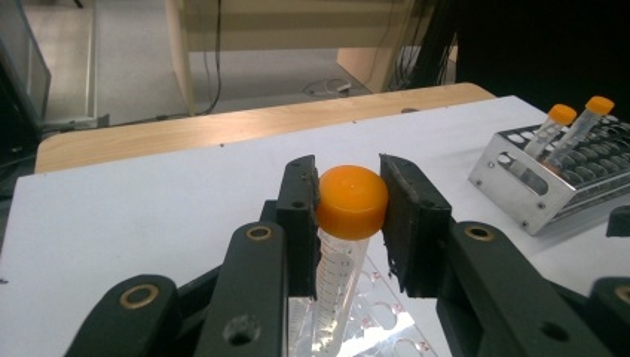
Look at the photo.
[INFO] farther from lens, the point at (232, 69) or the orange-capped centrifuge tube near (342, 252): the point at (232, 69)
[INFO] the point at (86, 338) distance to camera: 2 inches
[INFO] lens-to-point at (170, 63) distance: 81 inches
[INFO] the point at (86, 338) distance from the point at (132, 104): 74 inches
